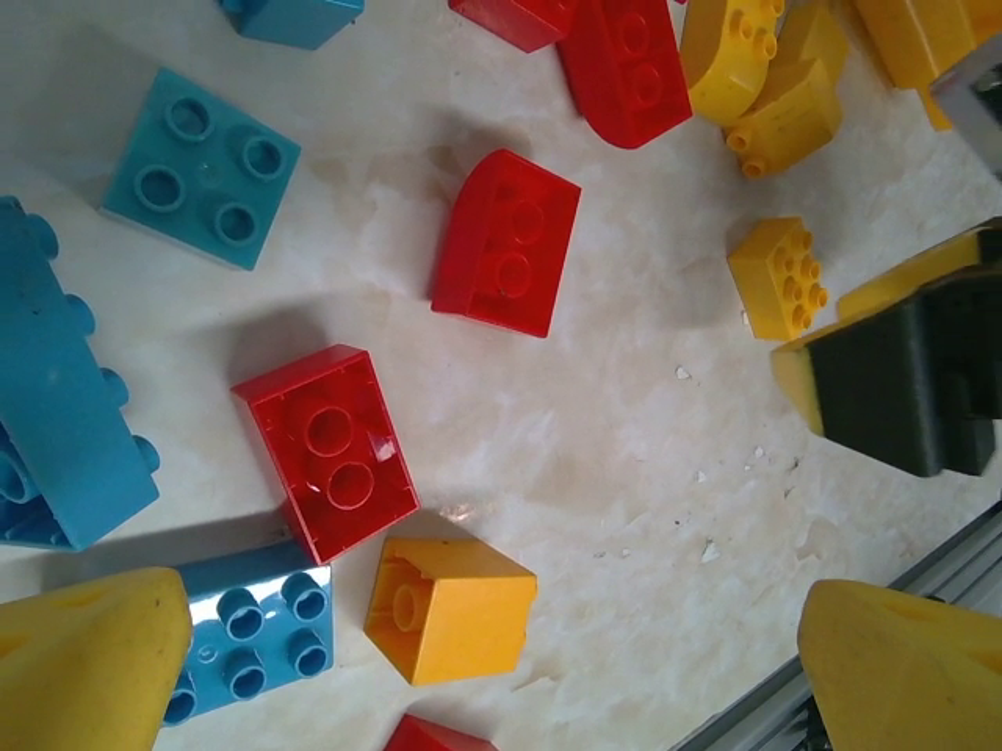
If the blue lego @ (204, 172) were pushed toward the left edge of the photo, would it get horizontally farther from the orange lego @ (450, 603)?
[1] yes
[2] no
[1] yes
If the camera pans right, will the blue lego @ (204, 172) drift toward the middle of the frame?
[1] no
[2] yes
[1] no
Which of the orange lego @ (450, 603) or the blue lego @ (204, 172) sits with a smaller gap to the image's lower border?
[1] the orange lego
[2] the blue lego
[1] the orange lego
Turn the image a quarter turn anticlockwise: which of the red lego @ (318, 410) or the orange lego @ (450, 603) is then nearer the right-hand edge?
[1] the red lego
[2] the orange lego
[2] the orange lego
